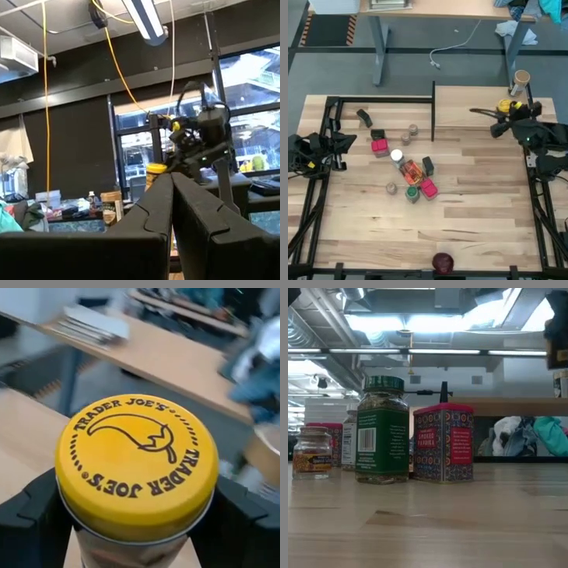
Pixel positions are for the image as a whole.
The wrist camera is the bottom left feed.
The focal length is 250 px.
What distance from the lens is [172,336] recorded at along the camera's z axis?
1.507 m

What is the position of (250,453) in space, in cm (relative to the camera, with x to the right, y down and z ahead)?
(10.0, 2.3, 24.9)

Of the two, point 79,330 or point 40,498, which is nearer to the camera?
point 40,498

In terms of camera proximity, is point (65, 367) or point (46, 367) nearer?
point (65, 367)

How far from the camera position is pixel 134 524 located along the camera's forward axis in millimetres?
65

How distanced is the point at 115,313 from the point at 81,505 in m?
1.703

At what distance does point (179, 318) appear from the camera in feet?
9.841

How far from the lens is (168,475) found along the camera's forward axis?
71mm

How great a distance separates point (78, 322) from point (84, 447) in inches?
43.51

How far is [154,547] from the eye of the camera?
0.073m

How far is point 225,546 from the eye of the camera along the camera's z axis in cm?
7.7

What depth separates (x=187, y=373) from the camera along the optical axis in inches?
42.82

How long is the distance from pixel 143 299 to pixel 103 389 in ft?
3.645

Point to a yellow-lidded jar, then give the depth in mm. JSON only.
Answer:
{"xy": [137, 468], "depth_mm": 72}

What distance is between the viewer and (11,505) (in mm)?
61

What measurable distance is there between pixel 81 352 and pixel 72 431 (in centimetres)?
149.7

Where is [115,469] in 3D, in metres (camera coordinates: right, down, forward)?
(-0.007, 0.012, 0.071)

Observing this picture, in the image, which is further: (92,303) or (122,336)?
(92,303)
